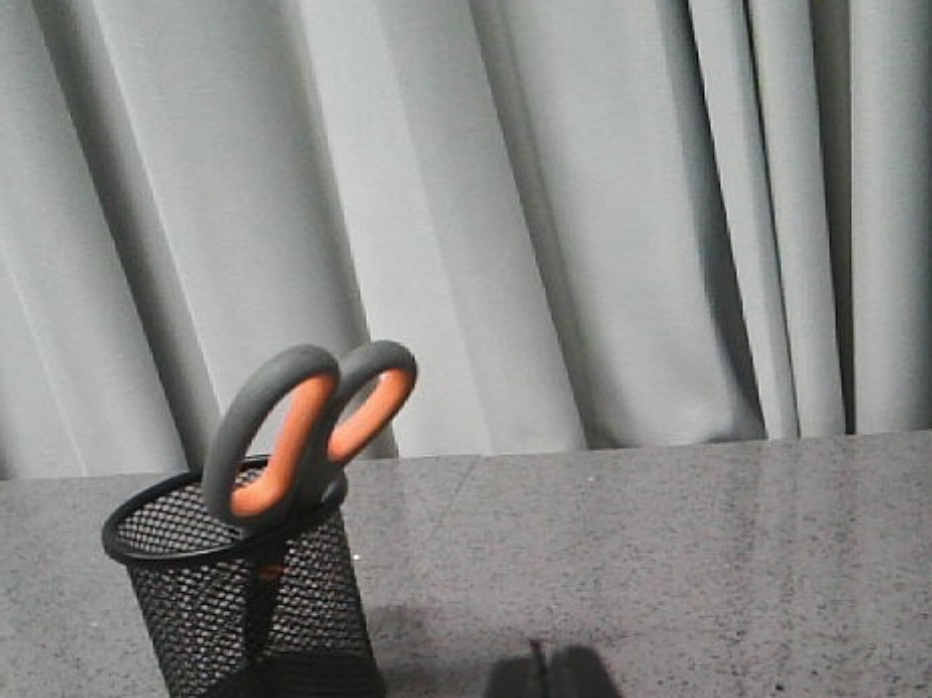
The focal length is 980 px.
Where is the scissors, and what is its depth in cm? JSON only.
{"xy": [315, 445], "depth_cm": 32.2}
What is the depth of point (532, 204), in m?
0.612
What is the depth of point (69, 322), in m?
0.657
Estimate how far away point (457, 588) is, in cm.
48.5
